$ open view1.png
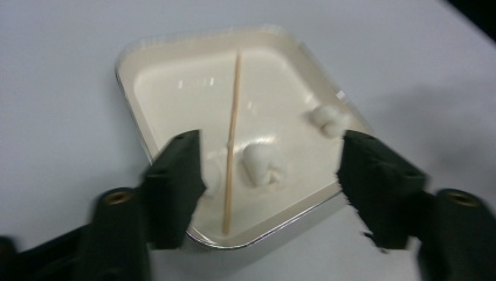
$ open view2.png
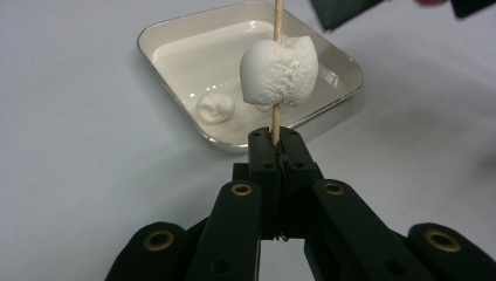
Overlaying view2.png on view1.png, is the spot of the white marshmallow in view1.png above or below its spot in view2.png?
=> below
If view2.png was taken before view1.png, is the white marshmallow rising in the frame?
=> no
